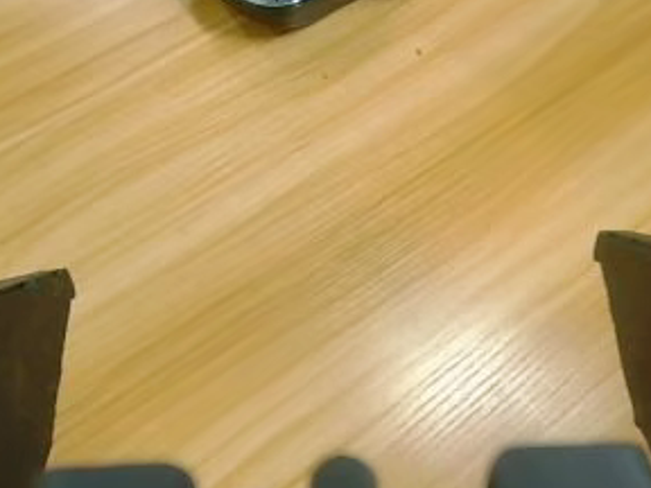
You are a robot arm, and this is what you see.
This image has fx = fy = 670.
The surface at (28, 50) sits 0.345 m from the camera.
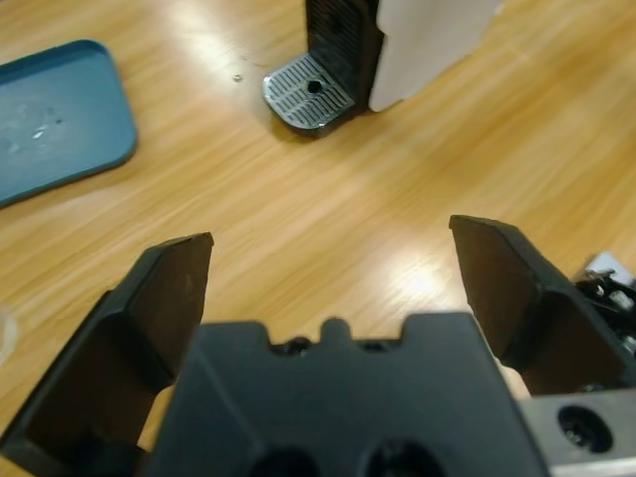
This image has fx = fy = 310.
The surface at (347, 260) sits 0.304 m from the camera.
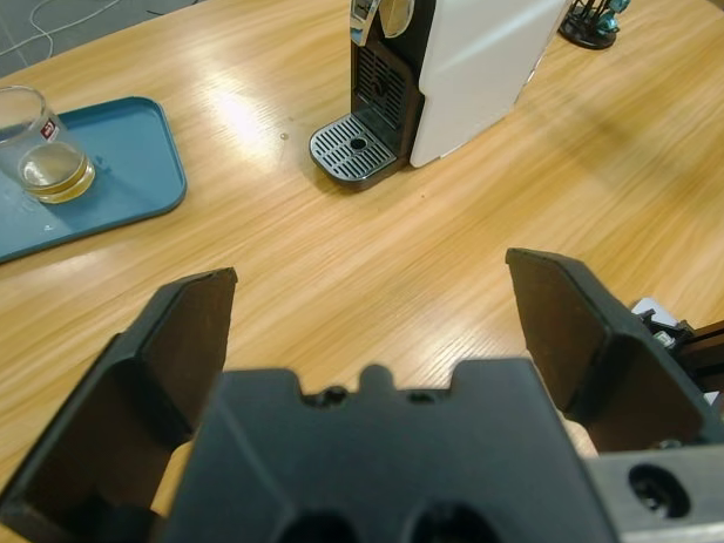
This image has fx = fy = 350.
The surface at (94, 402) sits 0.066 m from the camera.
